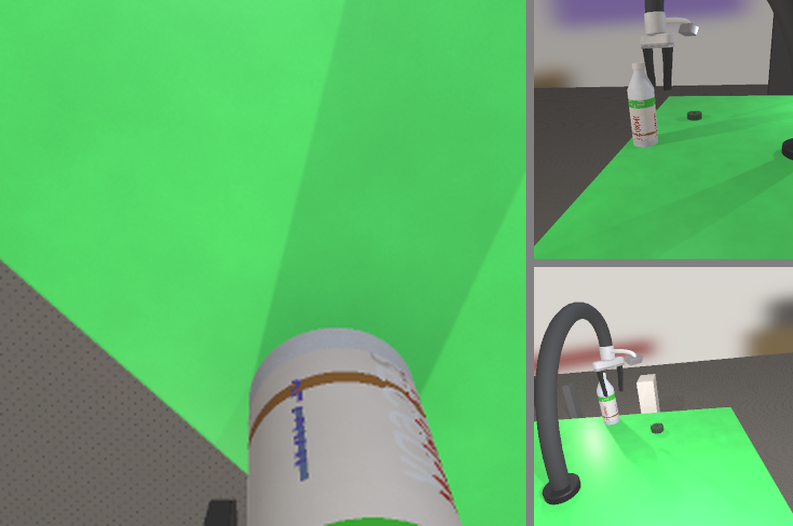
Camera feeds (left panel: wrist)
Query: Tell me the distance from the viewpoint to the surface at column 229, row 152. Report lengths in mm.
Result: about 263 mm
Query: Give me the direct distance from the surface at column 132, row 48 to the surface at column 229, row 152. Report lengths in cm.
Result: about 4.5 cm
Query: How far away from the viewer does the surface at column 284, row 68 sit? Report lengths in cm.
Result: about 25.2 cm
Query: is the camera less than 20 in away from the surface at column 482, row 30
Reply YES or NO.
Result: YES
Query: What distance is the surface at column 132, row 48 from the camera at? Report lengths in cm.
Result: about 24.9 cm
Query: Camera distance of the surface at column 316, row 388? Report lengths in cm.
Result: about 25.6 cm
